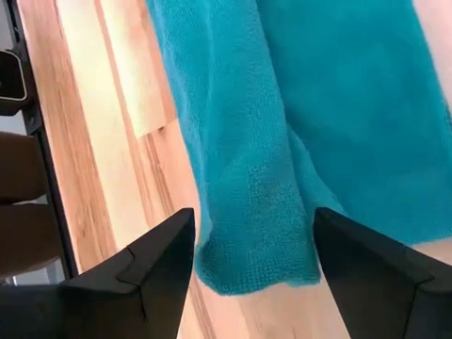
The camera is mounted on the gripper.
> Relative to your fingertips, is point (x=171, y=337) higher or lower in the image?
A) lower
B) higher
A
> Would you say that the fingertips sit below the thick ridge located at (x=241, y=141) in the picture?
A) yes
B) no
A
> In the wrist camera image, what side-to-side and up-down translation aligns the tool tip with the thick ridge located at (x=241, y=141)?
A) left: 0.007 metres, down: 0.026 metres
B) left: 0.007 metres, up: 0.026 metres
B
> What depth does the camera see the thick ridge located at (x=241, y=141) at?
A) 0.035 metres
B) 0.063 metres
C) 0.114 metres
C
